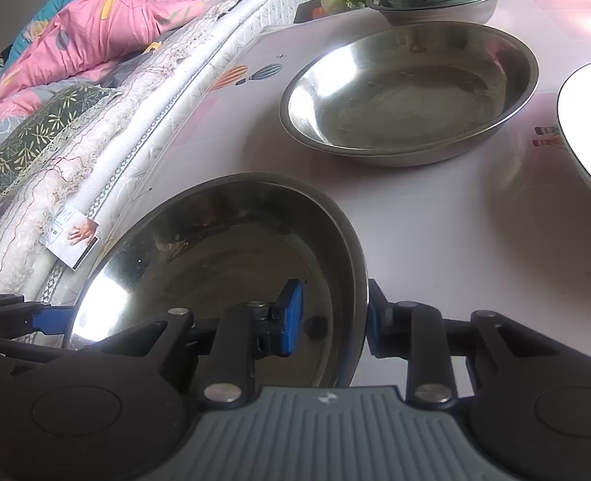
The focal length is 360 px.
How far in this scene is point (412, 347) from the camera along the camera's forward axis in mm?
74

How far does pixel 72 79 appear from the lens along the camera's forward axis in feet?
2.307

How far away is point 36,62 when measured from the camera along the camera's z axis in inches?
24.62

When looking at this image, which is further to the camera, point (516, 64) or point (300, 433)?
point (516, 64)

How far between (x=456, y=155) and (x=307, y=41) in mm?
340

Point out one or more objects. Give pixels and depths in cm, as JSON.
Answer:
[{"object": "grey basin", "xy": [438, 7], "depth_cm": 27.2}]

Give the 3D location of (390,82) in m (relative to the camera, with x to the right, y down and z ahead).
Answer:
(0.081, -0.136, 0.281)

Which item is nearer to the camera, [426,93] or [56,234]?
[426,93]

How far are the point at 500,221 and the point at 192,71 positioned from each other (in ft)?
1.918

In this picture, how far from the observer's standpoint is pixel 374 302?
10.9 cm

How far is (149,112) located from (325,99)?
0.323 m

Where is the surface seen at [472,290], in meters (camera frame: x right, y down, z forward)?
(0.084, 0.025, 0.155)

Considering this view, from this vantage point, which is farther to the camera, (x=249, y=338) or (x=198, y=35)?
(x=198, y=35)

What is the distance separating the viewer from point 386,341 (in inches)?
3.72

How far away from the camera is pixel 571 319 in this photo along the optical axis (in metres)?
0.123

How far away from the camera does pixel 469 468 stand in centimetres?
3.9

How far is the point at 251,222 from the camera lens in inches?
7.89

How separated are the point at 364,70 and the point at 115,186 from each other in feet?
1.169
